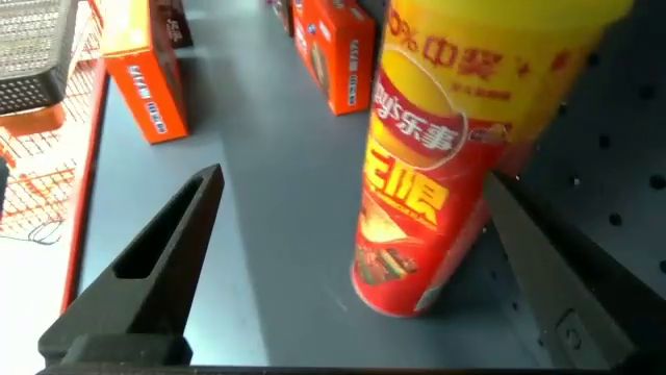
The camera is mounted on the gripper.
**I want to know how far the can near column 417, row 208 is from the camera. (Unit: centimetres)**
14.9 cm

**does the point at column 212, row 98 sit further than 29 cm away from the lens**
yes

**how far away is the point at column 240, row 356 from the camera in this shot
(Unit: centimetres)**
22.8 cm

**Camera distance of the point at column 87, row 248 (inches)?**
10.7 in

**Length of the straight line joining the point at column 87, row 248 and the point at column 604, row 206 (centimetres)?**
35.0 cm

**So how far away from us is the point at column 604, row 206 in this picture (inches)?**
6.4 in

